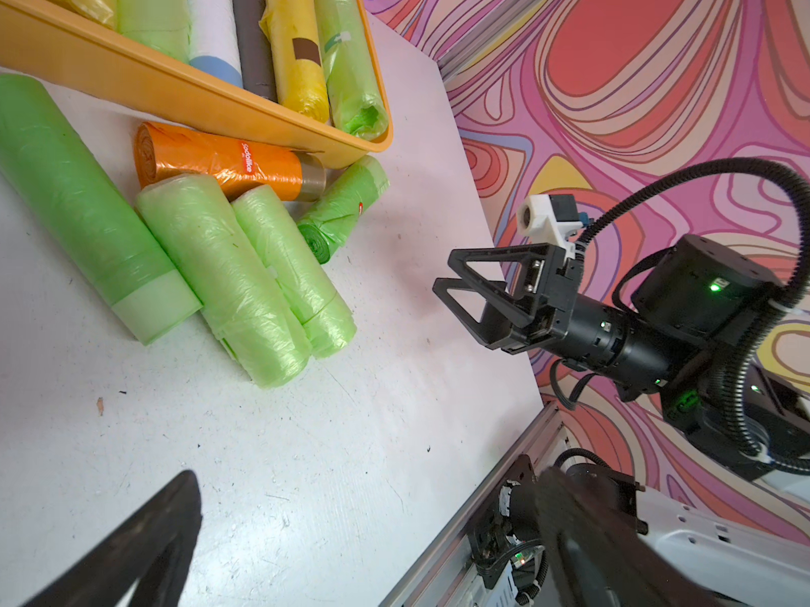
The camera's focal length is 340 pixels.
Which side of the image would the orange roll @ (x=172, y=150) move toward on its way to the shallow orange-yellow storage box @ (x=30, y=36), the left or the right?
Left.

Relative to the boxed green roll @ (x=317, y=304), is the shallow orange-yellow storage box @ (x=30, y=36) on the left or the right in the image?
Left.

Does 300 millimetres of forward motion undershoot the orange roll @ (x=172, y=150), in terms of where the gripper's fingertips end up? Answer yes or no.
No.

Within the camera frame, is the shallow orange-yellow storage box @ (x=30, y=36) situated up or down from the orange roll @ (x=172, y=150)?
Up.

The boxed green roll @ (x=317, y=304) is the goal: which vertical direction on screen gets the shallow orange-yellow storage box @ (x=30, y=36) there?
Down.

